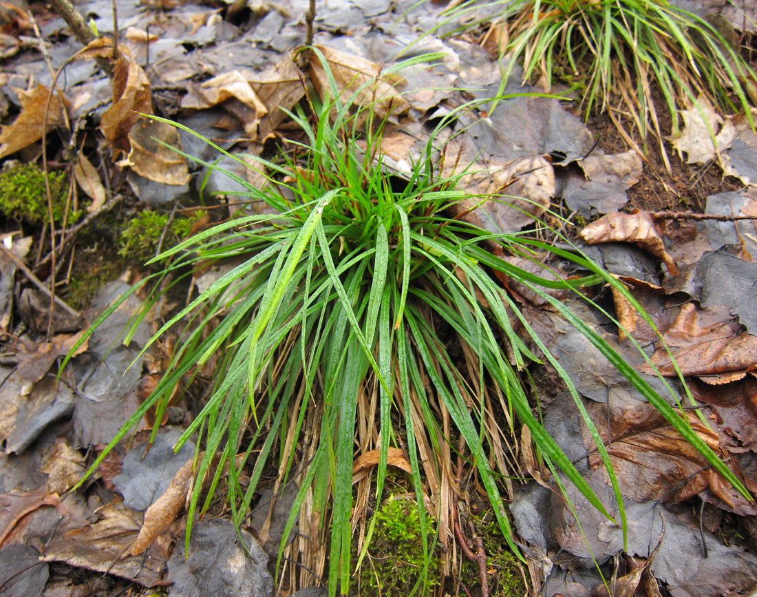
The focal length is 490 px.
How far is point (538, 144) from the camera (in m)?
0.351
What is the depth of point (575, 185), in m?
0.338
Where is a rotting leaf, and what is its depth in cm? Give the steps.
Position in the image: (658, 456)
Edges: (588, 409), (755, 511)
Apparent size = √((755 − 588)² + (511 − 409)²) = 196 px
Actual size ≈ 9.9 cm
Depth = focal length × actual size ÷ apparent size = 490 × 9.9 ÷ 196 = 24.8 cm
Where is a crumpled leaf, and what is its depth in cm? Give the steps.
Position in the image: (108, 546)
Edges: (55, 537), (164, 560)
Apparent size = √((164 − 55)² + (560 − 537)²) = 111 px
Actual size ≈ 6.3 cm
Depth = focal length × actual size ÷ apparent size = 490 × 6.3 ÷ 111 = 27.8 cm
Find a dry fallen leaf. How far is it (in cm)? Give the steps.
Position in the image: (630, 234)
Edges: (592, 222), (678, 269)
Apparent size = √((678 − 592)² + (269 − 222)²) = 98 px
Actual size ≈ 6.2 cm
Depth = focal length × actual size ÷ apparent size = 490 × 6.2 ÷ 98 = 31.0 cm
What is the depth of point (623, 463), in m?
0.252
